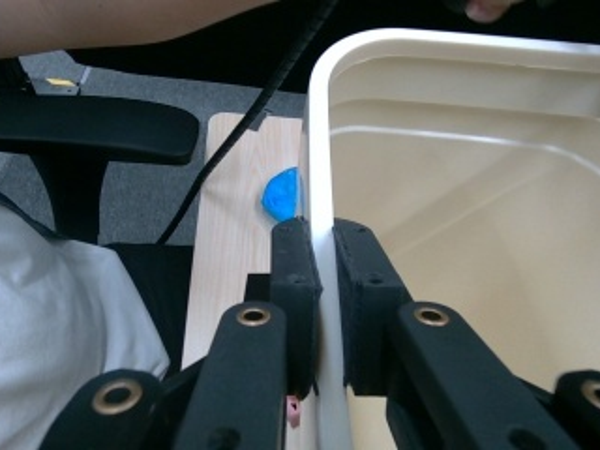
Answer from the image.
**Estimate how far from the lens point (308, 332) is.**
Its depth is about 8.0 cm.

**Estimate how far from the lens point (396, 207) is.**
Its depth is about 23.1 cm.

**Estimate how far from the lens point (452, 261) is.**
Its depth is about 25.3 cm.

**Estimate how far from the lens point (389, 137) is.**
Its depth is about 19.8 cm.

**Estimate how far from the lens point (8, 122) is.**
Its depth is about 44.6 cm.

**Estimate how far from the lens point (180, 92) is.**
Its depth is about 154.6 cm.

